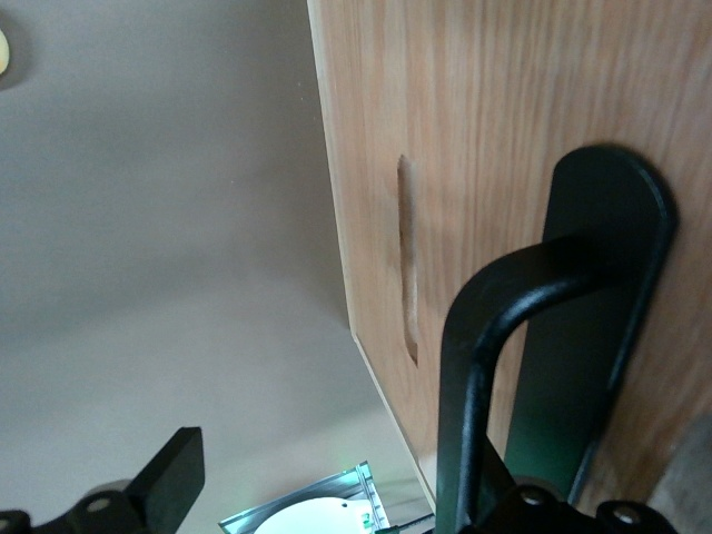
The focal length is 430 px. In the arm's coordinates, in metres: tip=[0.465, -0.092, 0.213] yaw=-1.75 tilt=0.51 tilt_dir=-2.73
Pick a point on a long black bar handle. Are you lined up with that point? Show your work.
Long black bar handle: at (491, 305)
Going straight down, the gripper lands at: (258, 197)
Offset right in the image ≈ 0.026 m
Offset up in the image ≈ 0.079 m, ignoring height (the point only appears below the landing spot because of the viewpoint)
Image right, in the arm's axes = (cos(yaw), sin(yaw)) = (cos(-1.75), sin(-1.75)) = (-0.178, -0.984)
Image up, in the arm's axes = (-sin(yaw), cos(yaw)) = (0.984, -0.178)
Move = offset right × image right + offset up × image up = 0.026 × (-0.178, -0.984) + 0.079 × (0.984, -0.178) = (0.073, -0.040) m
Target = tip + move = (0.465, -0.092) + (0.073, -0.040) = (0.538, -0.132) m
Length of the move = √(0.073² + (-0.040)²) = 0.083 m
Lined up (within 0.02 m)? 0.083 ≥ 0.02, so no
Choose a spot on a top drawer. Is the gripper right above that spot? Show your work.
Top drawer: at (500, 145)
Going straight down, the gripper lands at: (258, 197)
Offset right in the image ≈ 0.054 m
Offset up in the image ≈ 0.097 m
Image right, in the arm's axes = (cos(yaw), sin(yaw)) = (cos(-1.75), sin(-1.75)) = (-0.178, -0.984)
Image up, in the arm's axes = (-sin(yaw), cos(yaw)) = (0.984, -0.178)
Move = offset right × image right + offset up × image up = 0.054 × (-0.178, -0.984) + 0.097 × (0.984, -0.178) = (0.086, -0.070) m
Target = tip + move = (0.465, -0.092) + (0.086, -0.070) = (0.551, -0.162) m
Length of the move = √(0.086² + (-0.070)²) = 0.111 m
Lined up (within 0.02 m)? 0.111 ≥ 0.02, so no
